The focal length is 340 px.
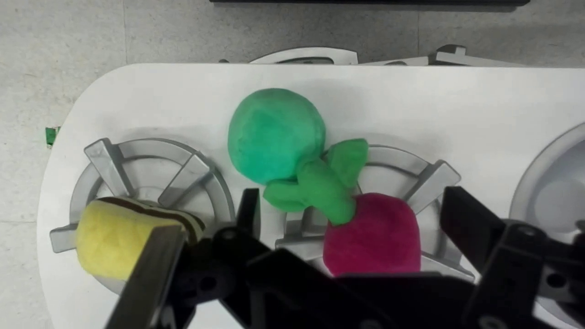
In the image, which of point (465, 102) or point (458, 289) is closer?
point (458, 289)

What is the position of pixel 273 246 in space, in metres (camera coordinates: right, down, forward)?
(-0.016, 0.068, 0.283)

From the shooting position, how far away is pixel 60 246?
0.887ft

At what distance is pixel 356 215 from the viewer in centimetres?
21.3

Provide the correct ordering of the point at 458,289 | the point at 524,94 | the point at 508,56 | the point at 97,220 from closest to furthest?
the point at 458,289 → the point at 97,220 → the point at 524,94 → the point at 508,56

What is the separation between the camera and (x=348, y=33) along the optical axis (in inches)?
28.72

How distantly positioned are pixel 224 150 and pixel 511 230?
8.40 inches

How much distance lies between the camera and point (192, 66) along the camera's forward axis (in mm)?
275

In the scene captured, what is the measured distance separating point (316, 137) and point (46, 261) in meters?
0.264

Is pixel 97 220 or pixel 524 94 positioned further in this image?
pixel 524 94

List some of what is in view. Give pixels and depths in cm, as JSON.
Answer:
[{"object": "beetroot plushie", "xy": [373, 232], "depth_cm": 20.3}, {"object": "green ball", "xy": [275, 135], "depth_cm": 22.2}]

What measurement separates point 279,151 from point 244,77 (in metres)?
0.085

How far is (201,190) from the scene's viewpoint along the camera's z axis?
27.3 centimetres

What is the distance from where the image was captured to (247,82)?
27.4 centimetres

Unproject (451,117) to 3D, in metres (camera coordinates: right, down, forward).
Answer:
(0.126, -0.038, 0.266)

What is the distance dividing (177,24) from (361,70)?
2.058 ft

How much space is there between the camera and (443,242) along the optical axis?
10.05 inches

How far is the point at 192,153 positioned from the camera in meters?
0.257
